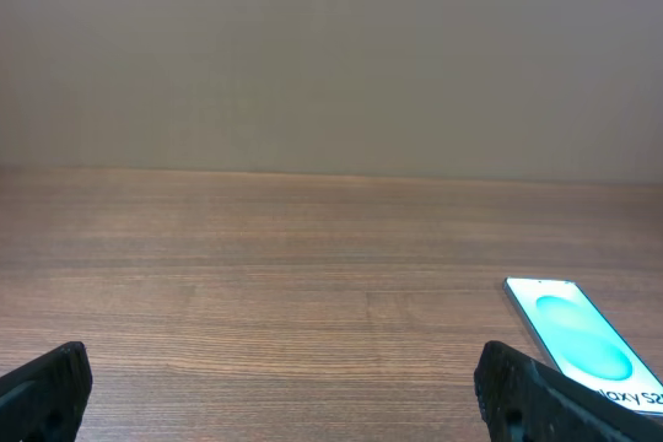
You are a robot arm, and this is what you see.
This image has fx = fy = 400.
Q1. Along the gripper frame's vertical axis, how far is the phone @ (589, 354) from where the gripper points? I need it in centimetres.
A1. down 16 centimetres

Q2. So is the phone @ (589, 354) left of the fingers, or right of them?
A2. right

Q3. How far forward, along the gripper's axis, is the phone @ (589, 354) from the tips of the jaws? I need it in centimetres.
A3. about 17 centimetres

